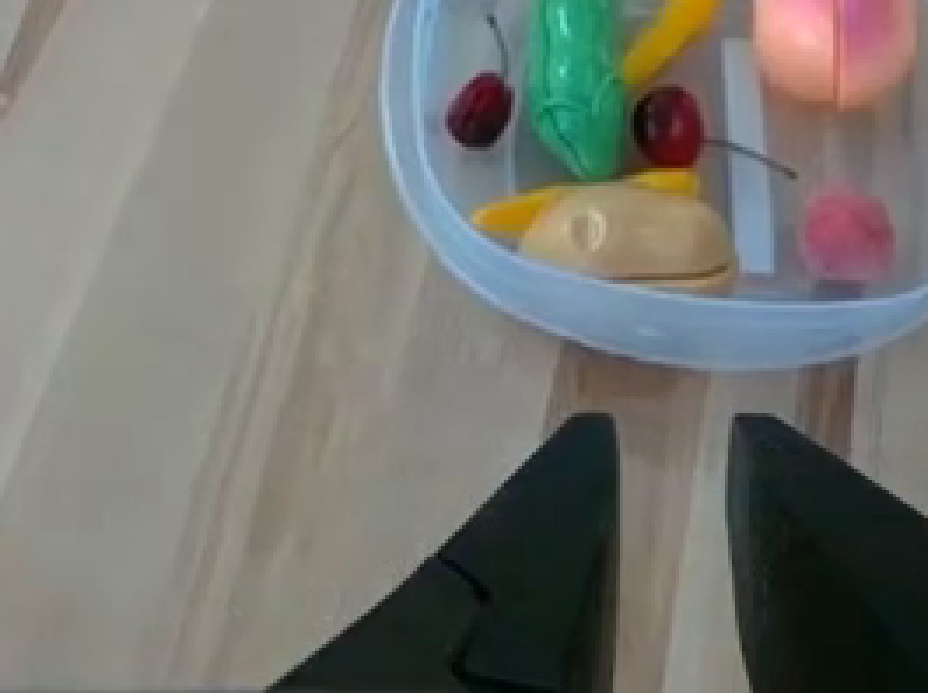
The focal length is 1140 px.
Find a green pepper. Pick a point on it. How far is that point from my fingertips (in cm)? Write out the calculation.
Where the fingertips would meet: at (695, 476), depth ≈ 11.0 cm
Green pepper: at (576, 103), depth ≈ 32.7 cm
Ahead = object depth − fingertip depth = 32.7 − 11.0 = 21.7 cm
Right of the fingertips ≈ -1.4 cm
Down from the fingertips ≈ -7.0 cm
Total distance = √(ahead² + right² + down²) = √(21.7² + (-1.4)² + (-7.0)²) = 22.8 cm
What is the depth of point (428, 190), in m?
0.306
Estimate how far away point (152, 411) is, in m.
0.303
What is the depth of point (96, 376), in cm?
30.5
